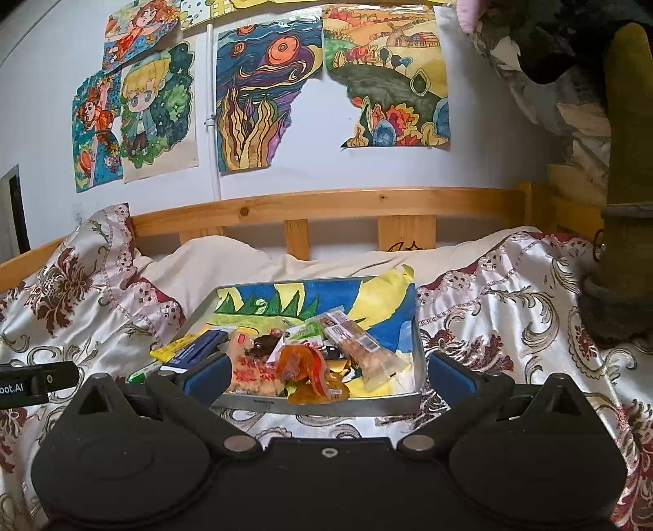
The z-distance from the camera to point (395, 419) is 0.284 meters.
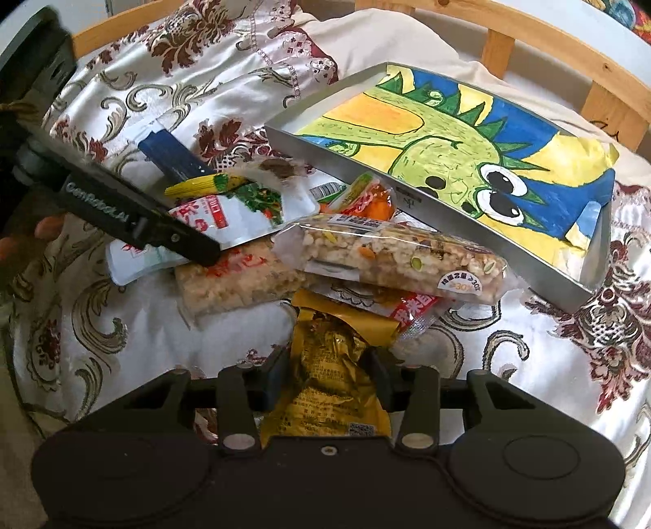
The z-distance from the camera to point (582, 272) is 0.195 meters.
